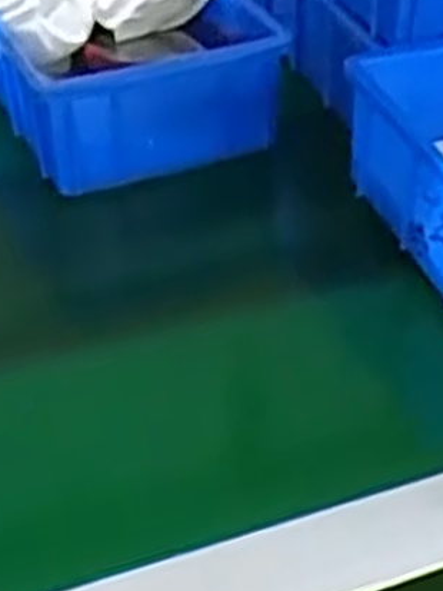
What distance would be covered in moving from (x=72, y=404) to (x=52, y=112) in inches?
14.87

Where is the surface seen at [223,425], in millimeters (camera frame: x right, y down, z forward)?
(2, 104, 916)

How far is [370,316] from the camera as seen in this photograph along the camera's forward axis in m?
0.842

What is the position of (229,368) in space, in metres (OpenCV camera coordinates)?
(0.006, 0.057, 0.897)

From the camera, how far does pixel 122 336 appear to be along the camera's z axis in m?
0.897

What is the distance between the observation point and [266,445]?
90.9cm

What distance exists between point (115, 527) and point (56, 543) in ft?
0.159

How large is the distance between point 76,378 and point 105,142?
1.142ft

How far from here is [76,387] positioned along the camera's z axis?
910 millimetres

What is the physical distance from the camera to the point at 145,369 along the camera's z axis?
904 mm

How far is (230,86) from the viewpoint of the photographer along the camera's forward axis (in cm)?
61.3

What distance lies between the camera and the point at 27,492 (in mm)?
911

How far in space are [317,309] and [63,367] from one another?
0.679 feet

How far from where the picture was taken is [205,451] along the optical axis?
0.919 meters

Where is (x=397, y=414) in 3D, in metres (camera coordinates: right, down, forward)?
(0.133, 0.089, 0.857)

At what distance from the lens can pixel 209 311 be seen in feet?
2.838

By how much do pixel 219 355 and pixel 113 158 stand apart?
320 millimetres
